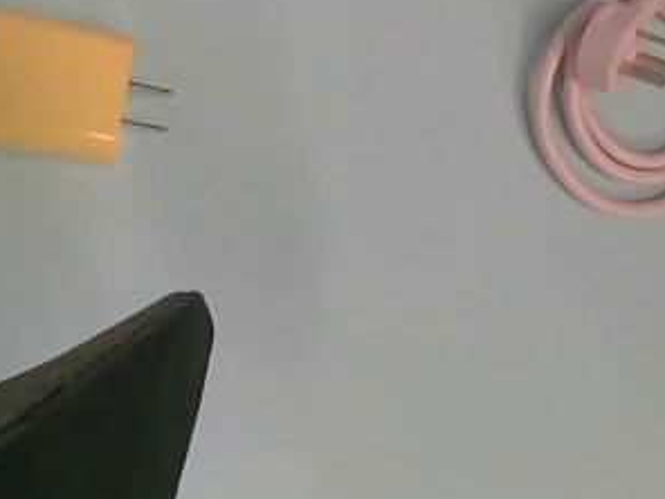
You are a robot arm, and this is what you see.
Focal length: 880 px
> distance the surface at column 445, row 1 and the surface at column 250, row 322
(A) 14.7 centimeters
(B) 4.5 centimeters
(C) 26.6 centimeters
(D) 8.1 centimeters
(A) 14.7 centimeters
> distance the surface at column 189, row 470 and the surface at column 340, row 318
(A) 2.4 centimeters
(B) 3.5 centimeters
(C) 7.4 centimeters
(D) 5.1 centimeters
(C) 7.4 centimeters
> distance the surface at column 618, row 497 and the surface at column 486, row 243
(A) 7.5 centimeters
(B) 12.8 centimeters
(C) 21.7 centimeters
(B) 12.8 centimeters
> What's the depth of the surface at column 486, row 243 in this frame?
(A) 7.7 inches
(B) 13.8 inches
(B) 13.8 inches
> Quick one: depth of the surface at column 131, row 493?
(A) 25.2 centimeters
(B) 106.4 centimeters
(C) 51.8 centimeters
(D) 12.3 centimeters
(D) 12.3 centimeters
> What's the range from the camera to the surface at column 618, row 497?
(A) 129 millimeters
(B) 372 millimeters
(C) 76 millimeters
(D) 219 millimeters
(B) 372 millimeters
